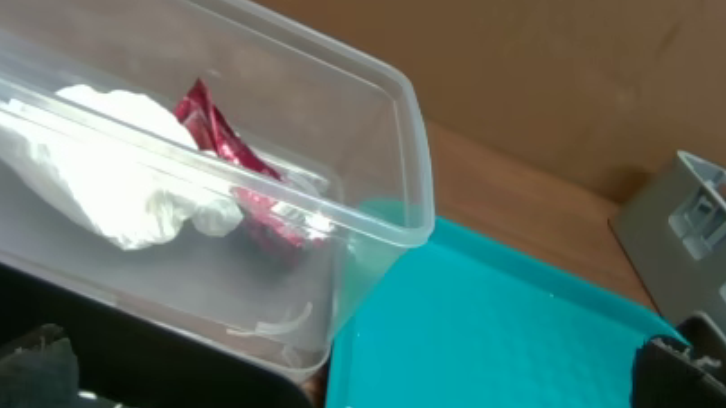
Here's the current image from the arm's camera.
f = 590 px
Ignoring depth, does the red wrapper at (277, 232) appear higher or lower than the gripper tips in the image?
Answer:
higher
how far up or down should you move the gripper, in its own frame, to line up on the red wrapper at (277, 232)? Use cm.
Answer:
6.8 centimeters down
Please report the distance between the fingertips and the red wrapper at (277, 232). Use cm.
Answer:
15.7 centimeters
